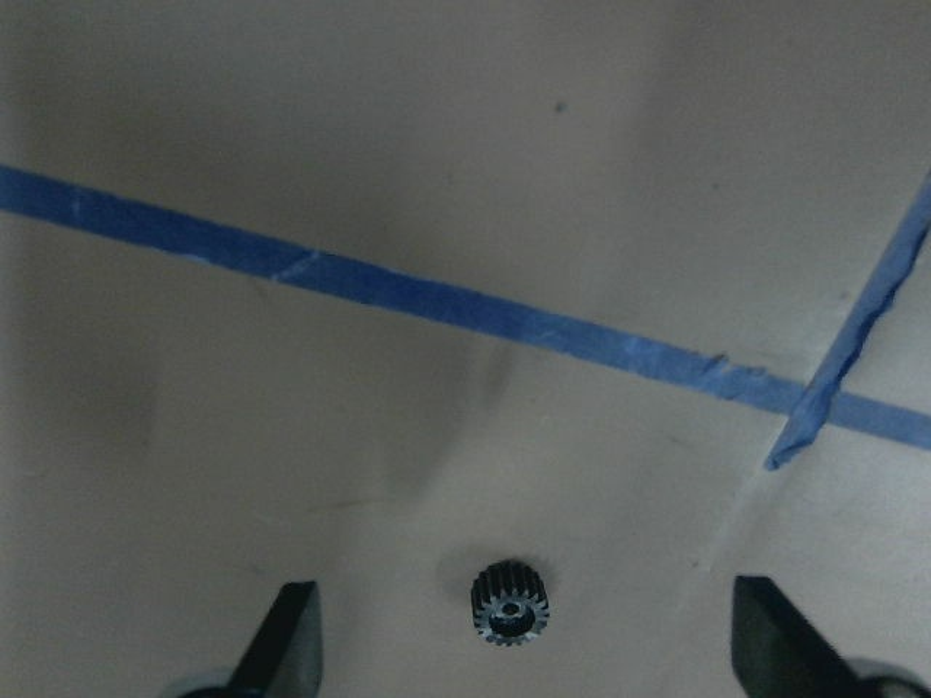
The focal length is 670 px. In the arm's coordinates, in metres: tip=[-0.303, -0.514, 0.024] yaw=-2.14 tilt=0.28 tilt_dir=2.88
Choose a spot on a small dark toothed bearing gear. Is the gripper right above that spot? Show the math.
Small dark toothed bearing gear: at (509, 595)
Spot straight below the gripper: (504, 517)
Error right in the image ≈ 0.001 m
Error up in the image ≈ -0.020 m
Image right, in the arm's axes = (cos(yaw), sin(yaw)) = (cos(-2.14), sin(-2.14)) = (-0.539, -0.842)
Image up, in the arm's axes = (-sin(yaw), cos(yaw)) = (0.842, -0.539)
Move = error right * image right + error up * image up = 0.001 * (-0.539, -0.842) + (-0.020) * (0.842, -0.539) = (-0.017, 0.010) m
New position = tip + move = (-0.303, -0.514) + (-0.017, 0.010) = (-0.320, -0.504) m
Length of the move = sqrt((-0.017)^2 + 0.010^2) = 0.01972 m
Lined up (within 0.02 m)? 0.01972 < 0.02, so yes
